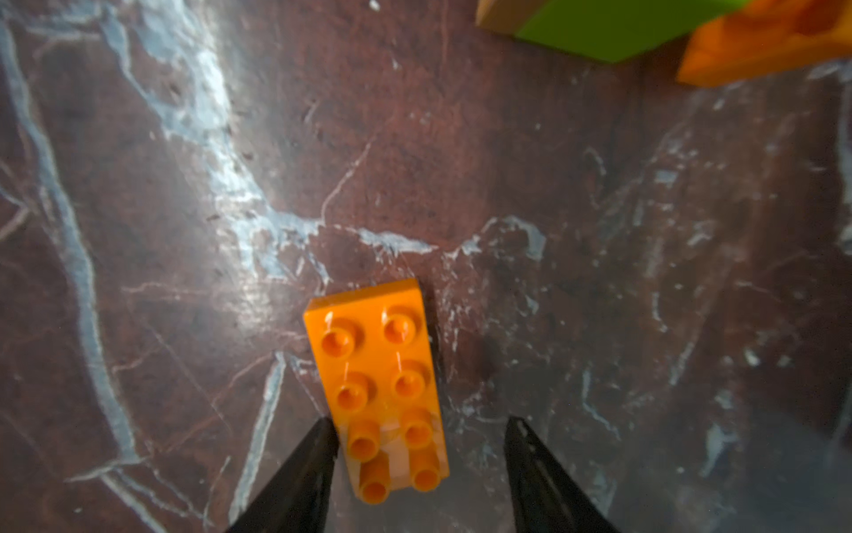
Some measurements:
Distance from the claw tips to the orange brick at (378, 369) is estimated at 0.03 m.
